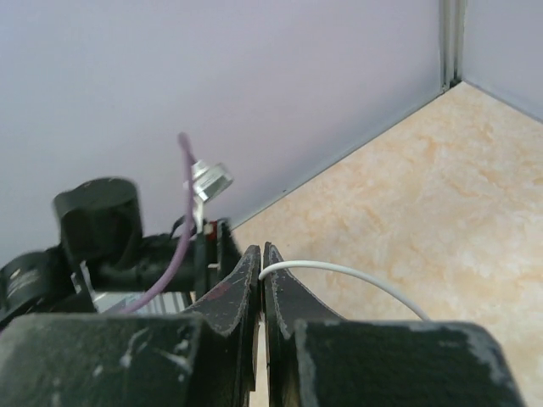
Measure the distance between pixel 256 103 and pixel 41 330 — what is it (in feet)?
1.933

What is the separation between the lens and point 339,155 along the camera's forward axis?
2.428ft

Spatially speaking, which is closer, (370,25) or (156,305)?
(370,25)

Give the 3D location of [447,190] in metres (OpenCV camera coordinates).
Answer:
(0.303, -0.027, 0.568)

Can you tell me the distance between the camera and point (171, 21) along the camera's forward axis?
0.451 meters

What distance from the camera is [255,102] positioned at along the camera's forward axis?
0.587 m

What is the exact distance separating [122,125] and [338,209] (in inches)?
15.85

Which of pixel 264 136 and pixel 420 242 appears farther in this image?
pixel 264 136

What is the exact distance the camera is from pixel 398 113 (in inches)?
28.96

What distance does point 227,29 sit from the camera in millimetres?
487

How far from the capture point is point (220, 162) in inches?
25.35

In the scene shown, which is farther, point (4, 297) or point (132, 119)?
point (132, 119)

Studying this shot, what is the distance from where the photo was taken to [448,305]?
18.62 inches

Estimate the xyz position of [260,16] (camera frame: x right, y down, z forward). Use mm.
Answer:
(-17, -283, 492)

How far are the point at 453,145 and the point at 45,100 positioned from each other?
668 mm

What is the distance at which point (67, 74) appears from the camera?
444 millimetres

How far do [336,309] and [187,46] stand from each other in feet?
1.513

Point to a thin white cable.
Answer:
(340, 269)
